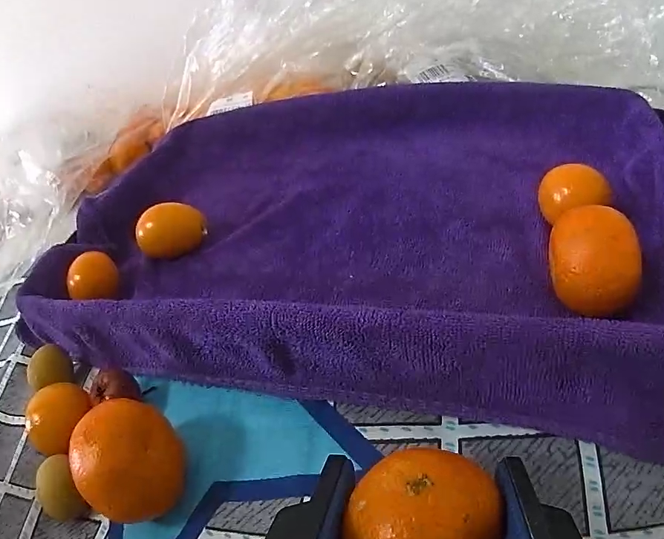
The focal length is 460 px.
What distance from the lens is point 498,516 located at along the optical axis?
0.280ft

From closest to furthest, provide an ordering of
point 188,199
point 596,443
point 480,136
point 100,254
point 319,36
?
point 596,443
point 100,254
point 480,136
point 188,199
point 319,36

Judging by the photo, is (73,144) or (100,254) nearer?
(100,254)

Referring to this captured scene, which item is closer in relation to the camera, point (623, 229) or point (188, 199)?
point (623, 229)

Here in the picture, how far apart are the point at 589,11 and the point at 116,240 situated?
1.215ft

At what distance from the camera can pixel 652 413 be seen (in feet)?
0.319

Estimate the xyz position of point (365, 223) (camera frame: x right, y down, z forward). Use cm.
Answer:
(1.5, -2.2, 22.0)

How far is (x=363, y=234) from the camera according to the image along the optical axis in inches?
8.40

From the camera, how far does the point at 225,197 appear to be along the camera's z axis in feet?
0.941

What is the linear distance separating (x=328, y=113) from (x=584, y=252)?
0.707 feet

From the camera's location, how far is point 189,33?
38.6 cm

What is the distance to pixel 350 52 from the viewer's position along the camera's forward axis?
36.6 cm

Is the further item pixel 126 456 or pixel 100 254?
pixel 100 254

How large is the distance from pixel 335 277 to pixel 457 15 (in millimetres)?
256

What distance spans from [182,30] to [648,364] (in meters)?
0.505

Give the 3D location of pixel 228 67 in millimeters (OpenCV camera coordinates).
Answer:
(-101, -187, 388)

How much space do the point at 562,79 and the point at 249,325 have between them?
0.287 m

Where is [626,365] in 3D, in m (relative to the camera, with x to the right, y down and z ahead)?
(0.075, 0.023, 0.098)

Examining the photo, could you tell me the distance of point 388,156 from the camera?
0.272 meters

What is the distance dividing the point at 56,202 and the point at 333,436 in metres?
0.281

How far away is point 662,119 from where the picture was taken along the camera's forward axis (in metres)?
0.216

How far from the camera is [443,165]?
0.816 ft

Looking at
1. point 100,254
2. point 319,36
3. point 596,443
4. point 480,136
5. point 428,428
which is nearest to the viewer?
point 596,443
